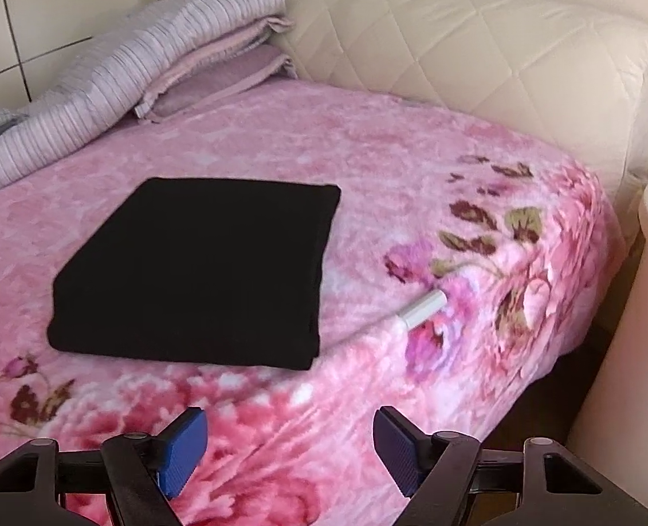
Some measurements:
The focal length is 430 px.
Depth ordering question: the point at [57, 237] in front of the garment near [196, 271] relative to the camera? Answer yes or no.
No.
Depth ordering question: the point at [61, 159] in front of the point at [183, 332] relative to the camera? Answer yes or no.
No.
Depth ordering question: the point at [525, 114] in front of the point at [115, 495] relative to the camera? Answer yes or no.
No.
